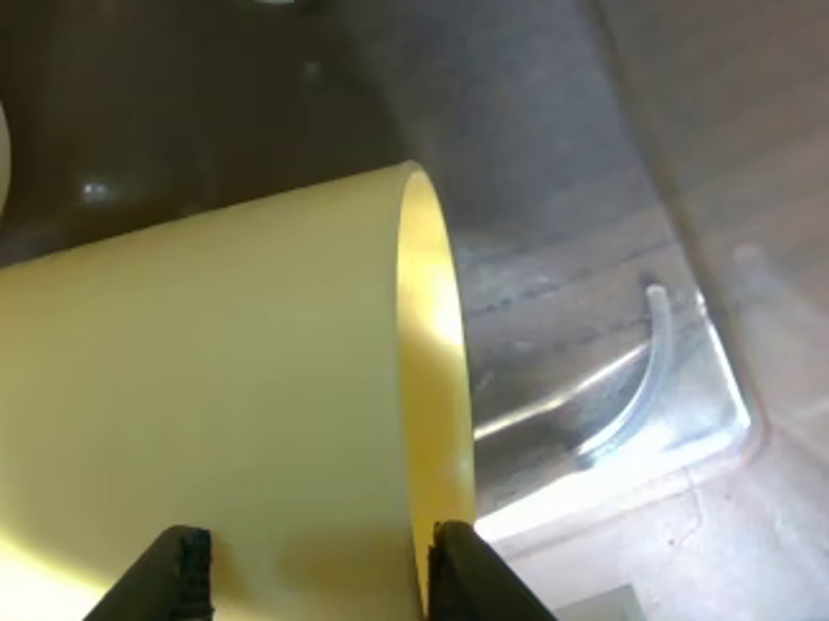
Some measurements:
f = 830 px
Could the gripper sweep through the whole right half of the photo and hit the yellow cup seen at x=201, y=373?
1: yes
2: no
2
To tow the yellow cup seen at x=201, y=373 toward the nearer side edge of the picture, do you pull it right?
1: no
2: yes
1
